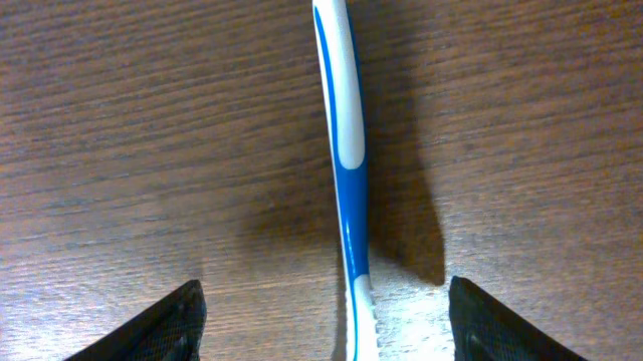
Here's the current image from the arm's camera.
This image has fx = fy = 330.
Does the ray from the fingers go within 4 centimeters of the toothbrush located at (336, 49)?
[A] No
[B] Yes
[A]
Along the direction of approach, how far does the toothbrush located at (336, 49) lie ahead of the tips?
0.6 inches
